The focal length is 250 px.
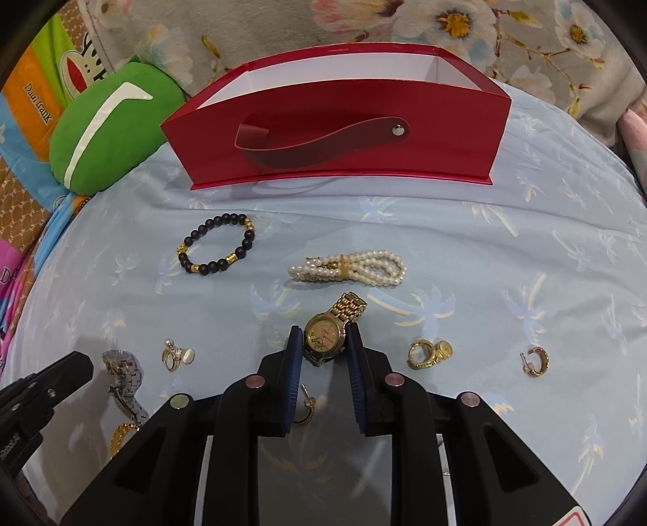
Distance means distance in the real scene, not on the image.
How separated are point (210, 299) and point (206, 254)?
44 millimetres

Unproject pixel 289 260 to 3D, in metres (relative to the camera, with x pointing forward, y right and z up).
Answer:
(0.164, -0.023, 0.007)

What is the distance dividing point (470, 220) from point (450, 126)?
0.257 ft

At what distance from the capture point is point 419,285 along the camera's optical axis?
0.464 feet

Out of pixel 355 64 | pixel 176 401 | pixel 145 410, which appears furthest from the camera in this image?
pixel 355 64

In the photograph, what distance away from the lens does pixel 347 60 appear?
0.289 m

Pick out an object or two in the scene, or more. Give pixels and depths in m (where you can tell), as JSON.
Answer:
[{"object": "light blue palm-print sheet", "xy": [505, 227], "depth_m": 0.158}, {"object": "gold watch", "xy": [328, 334], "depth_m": 0.119}, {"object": "black bead bracelet", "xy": [218, 245]}, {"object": "small gold hoop", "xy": [310, 406]}, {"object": "green cushion", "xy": [109, 134]}, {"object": "silver watch", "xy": [123, 376], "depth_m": 0.126}]

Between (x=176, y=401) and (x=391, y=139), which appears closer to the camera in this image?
(x=176, y=401)

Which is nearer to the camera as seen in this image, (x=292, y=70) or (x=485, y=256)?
(x=485, y=256)

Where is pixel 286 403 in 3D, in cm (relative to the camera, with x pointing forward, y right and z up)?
(7.2, -1.2, -4.2)

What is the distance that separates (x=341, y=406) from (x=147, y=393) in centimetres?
12.4

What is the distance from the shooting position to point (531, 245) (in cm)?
14.5

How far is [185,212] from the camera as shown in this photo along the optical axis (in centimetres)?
22.0

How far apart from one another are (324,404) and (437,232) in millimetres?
132

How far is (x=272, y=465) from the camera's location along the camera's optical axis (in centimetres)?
9.3

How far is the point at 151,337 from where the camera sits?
0.143 meters

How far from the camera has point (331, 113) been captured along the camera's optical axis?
0.553 feet

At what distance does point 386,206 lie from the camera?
181 millimetres
